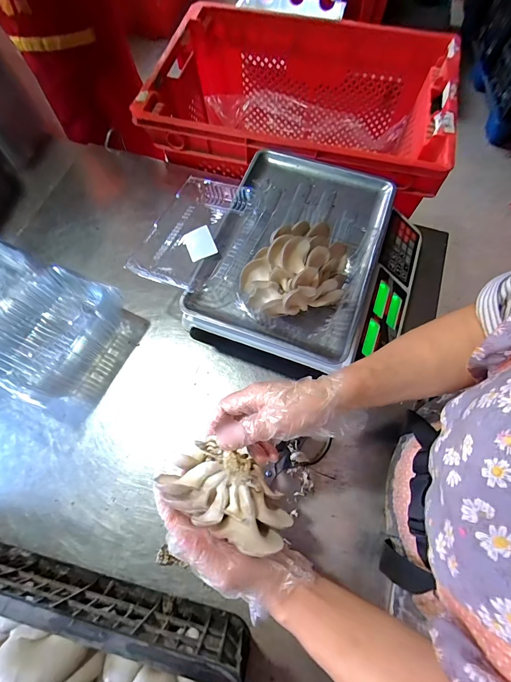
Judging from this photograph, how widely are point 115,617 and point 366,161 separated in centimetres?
74.7

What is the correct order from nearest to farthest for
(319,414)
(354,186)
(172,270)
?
(319,414), (172,270), (354,186)

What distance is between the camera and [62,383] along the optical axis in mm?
534

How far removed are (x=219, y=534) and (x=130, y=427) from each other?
0.262m

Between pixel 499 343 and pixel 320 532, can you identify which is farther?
pixel 320 532

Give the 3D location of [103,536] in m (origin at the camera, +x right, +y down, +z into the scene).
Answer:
(-0.209, 0.268, 0.468)

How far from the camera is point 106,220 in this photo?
668mm

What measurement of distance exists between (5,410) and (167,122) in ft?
1.906

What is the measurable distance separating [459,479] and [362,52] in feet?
2.829

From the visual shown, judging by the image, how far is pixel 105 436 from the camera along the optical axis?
51.7cm

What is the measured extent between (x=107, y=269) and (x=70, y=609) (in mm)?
507

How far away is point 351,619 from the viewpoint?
12.25 inches

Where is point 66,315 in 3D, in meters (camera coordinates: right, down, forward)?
(-0.307, -0.042, 0.551)

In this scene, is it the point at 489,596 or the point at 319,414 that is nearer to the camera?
the point at 489,596

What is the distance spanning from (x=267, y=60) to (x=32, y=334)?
2.778 feet

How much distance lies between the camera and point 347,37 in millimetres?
709

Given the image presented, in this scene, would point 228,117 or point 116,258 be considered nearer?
point 116,258

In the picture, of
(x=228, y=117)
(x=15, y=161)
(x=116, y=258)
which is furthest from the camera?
(x=228, y=117)

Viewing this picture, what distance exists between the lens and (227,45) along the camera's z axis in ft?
2.734

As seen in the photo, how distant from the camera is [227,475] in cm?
32.8

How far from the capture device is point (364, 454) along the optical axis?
1.680 feet

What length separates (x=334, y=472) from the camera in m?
0.496

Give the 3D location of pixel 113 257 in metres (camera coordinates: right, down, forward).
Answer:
(-0.269, -0.157, 0.642)
